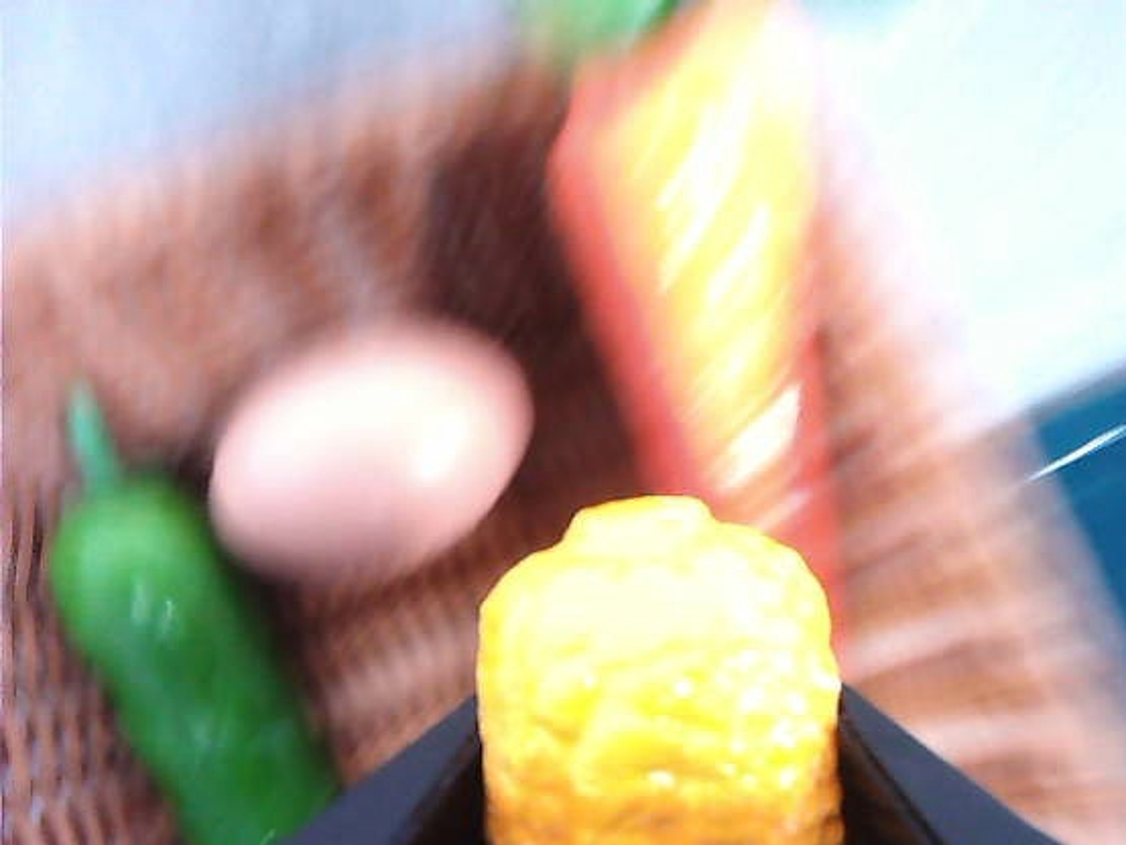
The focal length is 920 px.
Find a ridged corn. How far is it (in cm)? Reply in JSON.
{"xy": [661, 742], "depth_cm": 8.8}
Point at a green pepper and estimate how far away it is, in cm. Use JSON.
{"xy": [183, 653], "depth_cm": 17.3}
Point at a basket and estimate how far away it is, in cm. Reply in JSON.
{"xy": [120, 285], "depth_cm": 17.2}
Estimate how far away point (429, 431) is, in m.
0.173
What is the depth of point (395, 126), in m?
0.168
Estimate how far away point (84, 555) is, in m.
0.172
